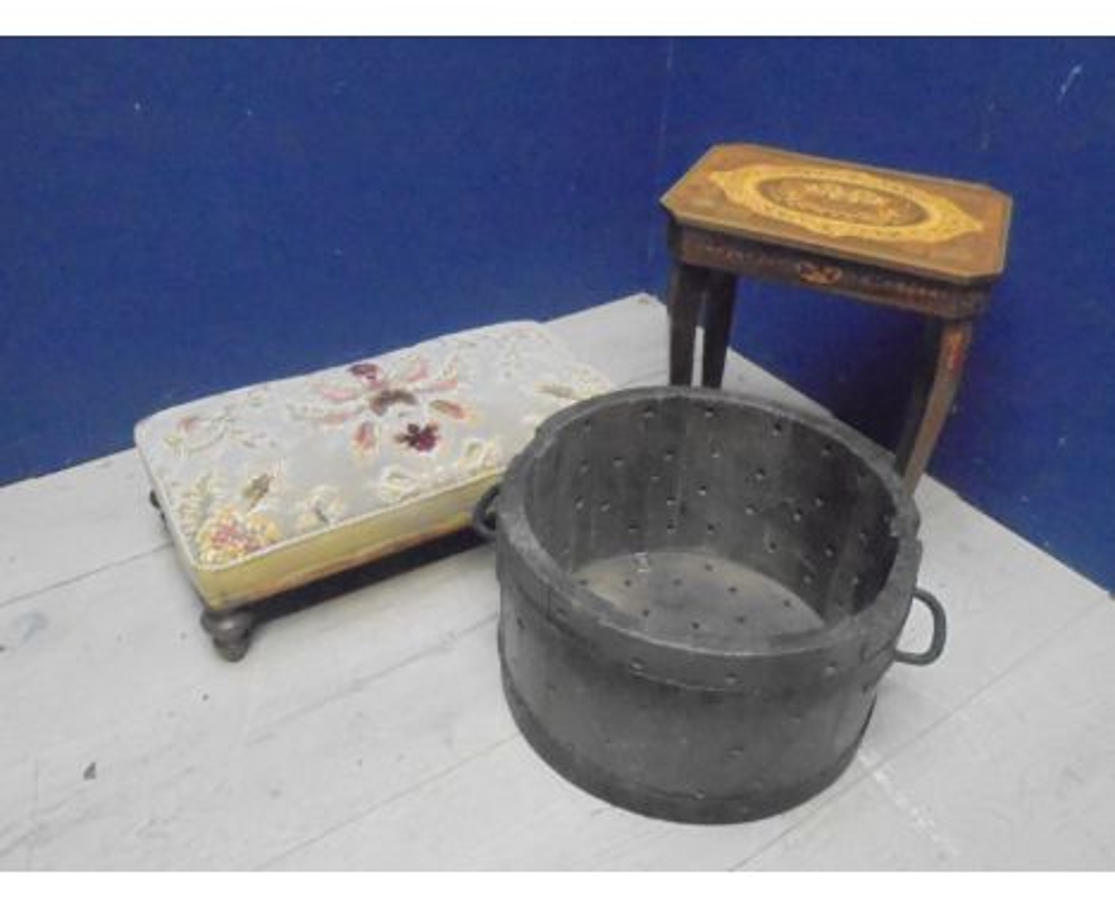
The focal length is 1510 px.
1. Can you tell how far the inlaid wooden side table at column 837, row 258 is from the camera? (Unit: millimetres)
About 1608 millimetres
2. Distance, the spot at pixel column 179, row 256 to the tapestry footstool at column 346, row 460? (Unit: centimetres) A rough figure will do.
About 43 centimetres
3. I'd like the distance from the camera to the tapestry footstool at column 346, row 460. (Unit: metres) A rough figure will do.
About 1.68 metres
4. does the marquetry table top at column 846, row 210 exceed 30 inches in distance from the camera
Yes
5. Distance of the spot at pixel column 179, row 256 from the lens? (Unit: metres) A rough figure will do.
About 1.92 metres
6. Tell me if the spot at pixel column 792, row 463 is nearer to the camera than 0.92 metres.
No
